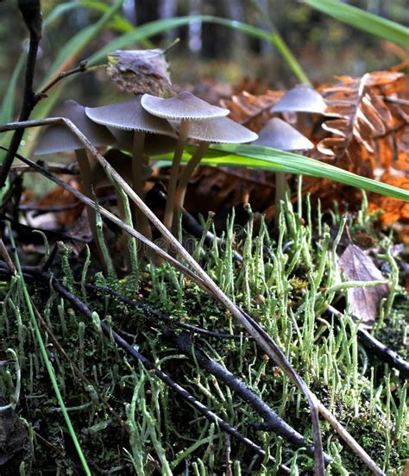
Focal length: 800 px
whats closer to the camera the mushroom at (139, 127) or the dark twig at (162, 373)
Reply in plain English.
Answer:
It looks like the dark twig is nearer.
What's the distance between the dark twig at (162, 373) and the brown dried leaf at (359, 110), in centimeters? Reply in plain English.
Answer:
The distance is about 19.5 centimetres.
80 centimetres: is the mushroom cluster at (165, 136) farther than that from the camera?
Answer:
No
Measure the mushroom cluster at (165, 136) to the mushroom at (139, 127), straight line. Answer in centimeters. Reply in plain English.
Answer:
That's roughly 3.7 centimetres.
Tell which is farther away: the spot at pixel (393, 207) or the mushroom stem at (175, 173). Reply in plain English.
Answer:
The more distant is the spot at pixel (393, 207).
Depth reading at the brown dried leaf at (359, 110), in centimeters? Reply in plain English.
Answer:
It's roughly 40.8 centimetres from the lens.
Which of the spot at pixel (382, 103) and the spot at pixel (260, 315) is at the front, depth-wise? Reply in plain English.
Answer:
The spot at pixel (260, 315) is nearer the lens.
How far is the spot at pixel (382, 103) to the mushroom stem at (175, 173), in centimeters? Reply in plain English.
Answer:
About 13.5 centimetres apart.
